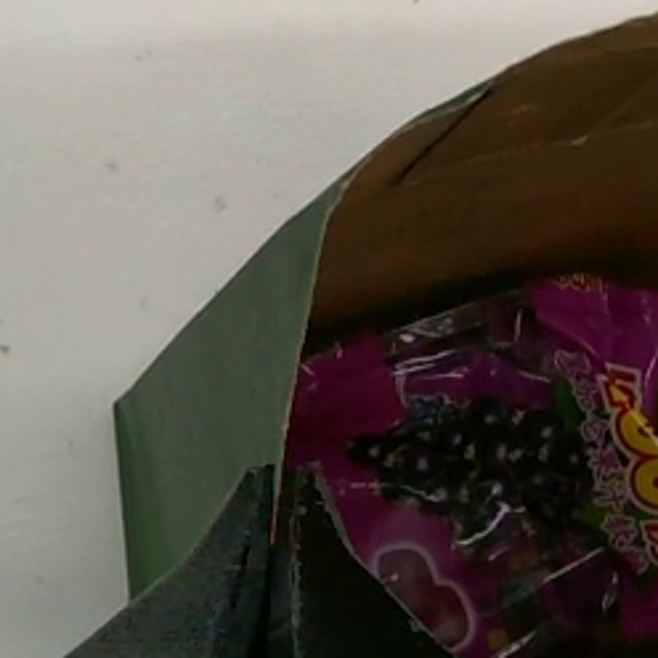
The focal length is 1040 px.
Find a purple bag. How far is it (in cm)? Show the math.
Position in the image: (476, 444)
Endpoints: (468, 307), (588, 647)
Size in pixels = √((588 - 468)² + (647 - 307)²) = 361 px
True size ≈ 11.3 cm
Depth = focal length · true size / size in pixels = 1040 · 11.3 / 361 = 32.6 cm
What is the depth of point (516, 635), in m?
0.324
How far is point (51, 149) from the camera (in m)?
0.395
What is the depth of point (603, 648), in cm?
32.4
